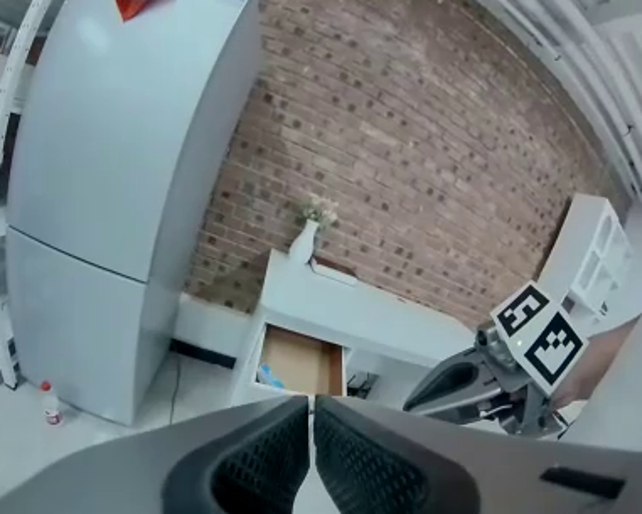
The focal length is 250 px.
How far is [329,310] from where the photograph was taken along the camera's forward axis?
2.988 ft

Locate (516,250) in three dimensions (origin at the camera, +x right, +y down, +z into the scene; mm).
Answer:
(1482, -70, 1651)

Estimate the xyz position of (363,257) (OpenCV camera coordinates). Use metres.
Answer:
(0.246, -0.001, 1.461)

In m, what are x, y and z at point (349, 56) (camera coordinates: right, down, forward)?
(0.151, -1.060, 1.149)

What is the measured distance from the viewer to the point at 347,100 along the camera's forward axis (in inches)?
47.75

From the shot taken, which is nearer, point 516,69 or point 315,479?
point 315,479

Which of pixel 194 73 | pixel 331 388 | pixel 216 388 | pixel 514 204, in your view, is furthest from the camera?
pixel 514 204

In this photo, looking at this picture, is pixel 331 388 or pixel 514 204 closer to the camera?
pixel 331 388

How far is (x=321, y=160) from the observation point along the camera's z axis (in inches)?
50.35

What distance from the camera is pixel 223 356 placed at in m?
1.450

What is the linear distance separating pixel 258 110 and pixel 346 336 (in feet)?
3.703

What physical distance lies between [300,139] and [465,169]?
101.3 centimetres

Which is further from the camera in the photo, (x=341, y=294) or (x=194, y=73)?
(x=341, y=294)

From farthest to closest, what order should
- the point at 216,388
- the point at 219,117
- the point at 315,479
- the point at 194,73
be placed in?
the point at 216,388
the point at 315,479
the point at 219,117
the point at 194,73

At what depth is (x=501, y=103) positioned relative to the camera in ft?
4.369

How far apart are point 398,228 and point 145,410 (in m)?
1.638

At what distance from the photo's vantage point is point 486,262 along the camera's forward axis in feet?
5.338

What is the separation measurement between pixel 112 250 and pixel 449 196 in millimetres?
1649

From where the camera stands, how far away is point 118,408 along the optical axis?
0.742 meters

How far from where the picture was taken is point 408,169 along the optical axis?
1.362 m

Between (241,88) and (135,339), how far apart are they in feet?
3.235

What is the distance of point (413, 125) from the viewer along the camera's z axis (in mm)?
1299

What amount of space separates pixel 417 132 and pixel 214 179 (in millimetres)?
1104
